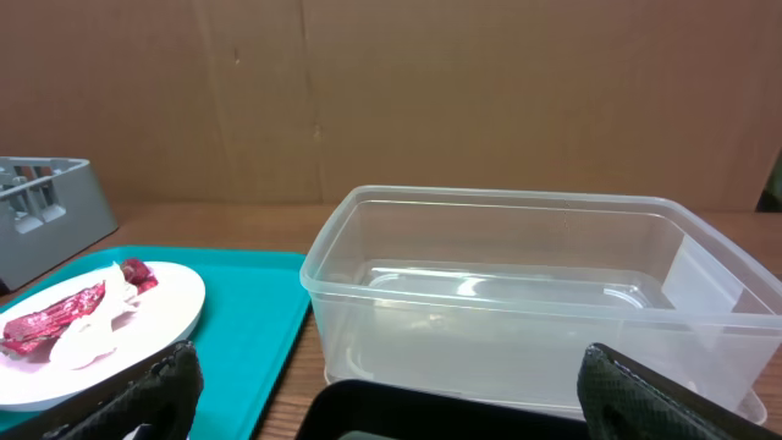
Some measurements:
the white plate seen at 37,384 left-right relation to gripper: Left
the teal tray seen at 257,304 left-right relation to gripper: Left
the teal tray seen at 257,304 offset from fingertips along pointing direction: 26.1 cm
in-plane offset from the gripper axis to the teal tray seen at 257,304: Left 13.6 cm; down 17.9 cm
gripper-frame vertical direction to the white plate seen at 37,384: Down
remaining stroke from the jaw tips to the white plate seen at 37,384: 15.4 cm
